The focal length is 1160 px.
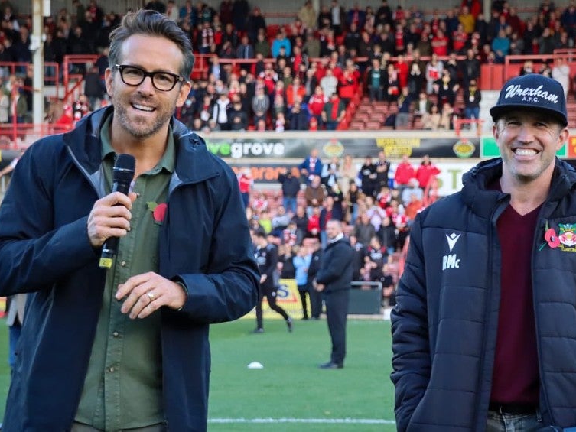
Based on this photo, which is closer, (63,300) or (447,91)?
(63,300)

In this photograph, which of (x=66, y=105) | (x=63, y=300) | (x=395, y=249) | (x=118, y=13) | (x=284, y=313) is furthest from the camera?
(x=118, y=13)

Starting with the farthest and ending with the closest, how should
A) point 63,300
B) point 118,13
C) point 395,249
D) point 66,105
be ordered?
point 118,13
point 66,105
point 395,249
point 63,300

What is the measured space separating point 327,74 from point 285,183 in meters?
5.59

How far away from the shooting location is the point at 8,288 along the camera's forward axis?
372 centimetres

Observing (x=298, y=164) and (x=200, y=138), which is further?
(x=298, y=164)

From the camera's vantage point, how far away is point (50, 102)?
37.0m

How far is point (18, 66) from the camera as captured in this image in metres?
39.0

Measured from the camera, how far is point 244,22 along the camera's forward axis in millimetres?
41077

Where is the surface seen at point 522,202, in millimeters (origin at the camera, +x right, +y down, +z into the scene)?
(854, -50, 4196)

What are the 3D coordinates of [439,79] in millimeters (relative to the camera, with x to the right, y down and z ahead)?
(4561, -4101, 34811)

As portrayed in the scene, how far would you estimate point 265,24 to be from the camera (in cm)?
4075

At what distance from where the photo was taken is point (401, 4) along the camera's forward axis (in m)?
41.9

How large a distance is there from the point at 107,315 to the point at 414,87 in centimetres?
3192

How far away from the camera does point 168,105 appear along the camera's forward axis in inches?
152

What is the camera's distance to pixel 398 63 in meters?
36.6

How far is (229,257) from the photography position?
13.1ft

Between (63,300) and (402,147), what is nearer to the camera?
(63,300)

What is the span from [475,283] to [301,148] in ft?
96.0

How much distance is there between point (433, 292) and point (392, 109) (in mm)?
31490

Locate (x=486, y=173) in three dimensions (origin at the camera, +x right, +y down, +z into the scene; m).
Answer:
(0.75, -0.16, 4.35)

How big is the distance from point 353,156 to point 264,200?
3.24m

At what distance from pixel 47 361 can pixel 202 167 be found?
0.83 meters
